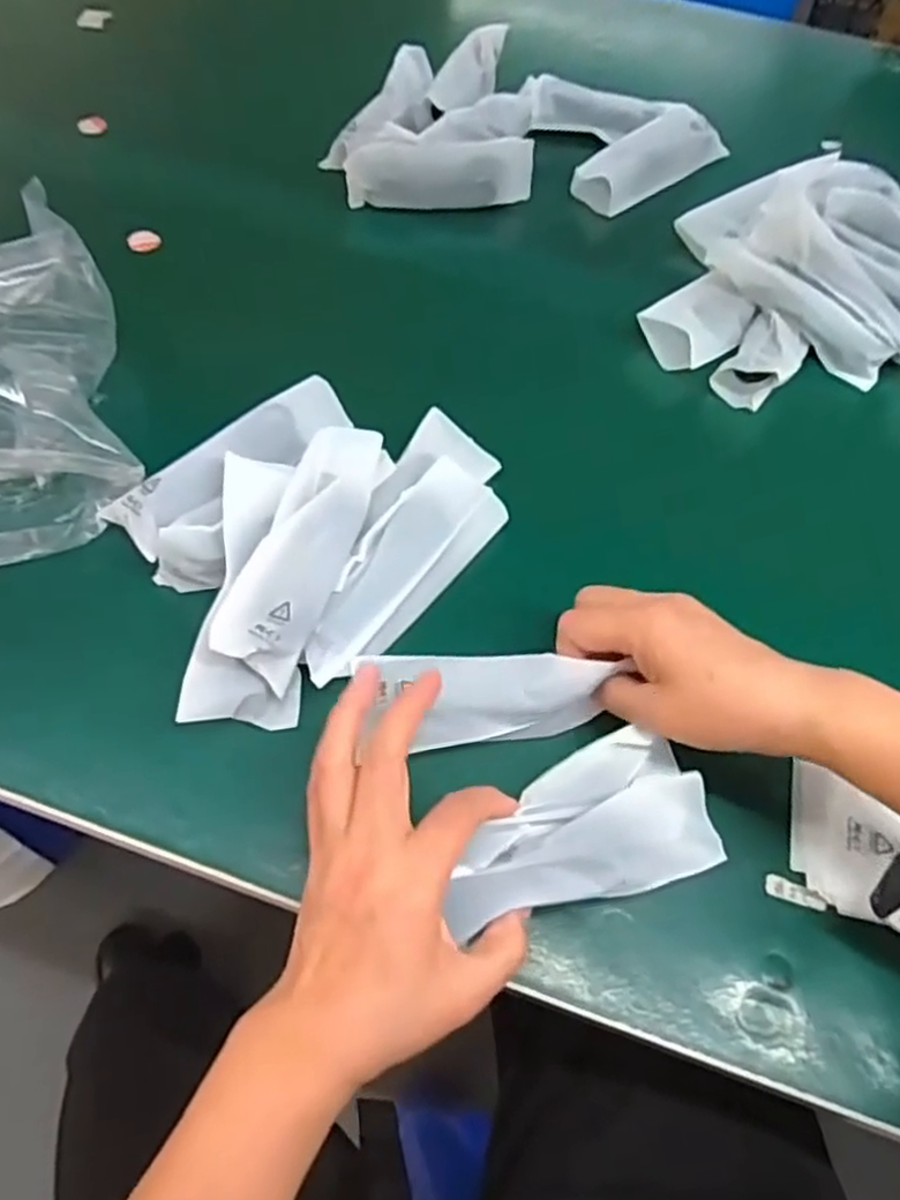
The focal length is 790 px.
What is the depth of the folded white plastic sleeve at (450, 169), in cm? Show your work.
Opposite edges: (345, 177), (532, 172)
Actual span ≈ 15.3 cm
Apparent span = sqrt((532 - 345)^2 + (177 - 172)^2) = 187 px
Distance from the camera = focal length * actual span / apparent span = 790 * 15.3 / 187 = 64.6 cm
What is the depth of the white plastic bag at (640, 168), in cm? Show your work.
Opposite edges: (575, 198), (710, 124)
Actual span ≈ 13.4 cm
Apparent span = sqrt((710 - 575)^2 + (198 - 124)^2) = 154 px
Distance from the camera = focal length * actual span / apparent span = 790 * 13.4 / 154 = 68.7 cm
